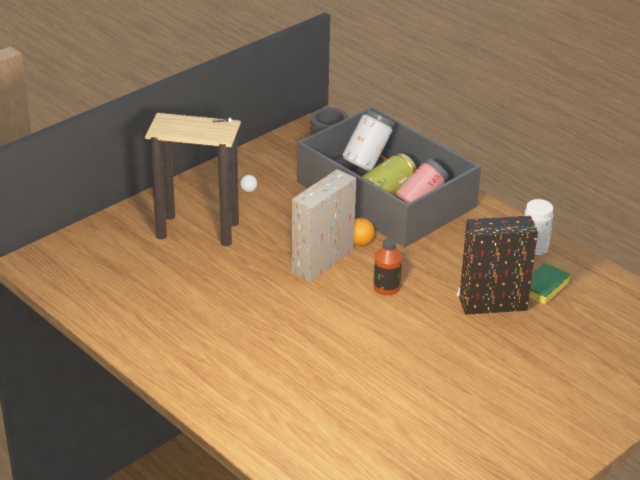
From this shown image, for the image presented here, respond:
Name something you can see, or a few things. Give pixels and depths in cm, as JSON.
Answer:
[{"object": "bottle", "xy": [387, 268], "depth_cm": 307.8}]

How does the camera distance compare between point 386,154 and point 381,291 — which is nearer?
point 381,291

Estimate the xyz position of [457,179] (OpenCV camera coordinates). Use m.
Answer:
(0.330, -0.145, 3.302)

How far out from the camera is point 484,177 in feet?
16.94

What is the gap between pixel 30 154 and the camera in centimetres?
315.2

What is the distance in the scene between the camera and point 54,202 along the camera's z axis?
327.0 centimetres

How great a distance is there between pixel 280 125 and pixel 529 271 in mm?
980

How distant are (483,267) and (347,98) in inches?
106.89

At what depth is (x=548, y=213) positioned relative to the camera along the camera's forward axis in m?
3.19

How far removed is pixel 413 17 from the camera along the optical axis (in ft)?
20.43

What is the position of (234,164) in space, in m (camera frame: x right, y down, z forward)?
(-0.201, -0.177, 3.231)

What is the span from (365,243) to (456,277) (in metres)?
0.23

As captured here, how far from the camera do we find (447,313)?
3.08 metres

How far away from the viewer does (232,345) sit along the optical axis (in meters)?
2.97

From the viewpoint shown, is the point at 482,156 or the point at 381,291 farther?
the point at 482,156

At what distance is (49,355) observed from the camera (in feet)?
11.45

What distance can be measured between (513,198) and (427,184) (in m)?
1.78
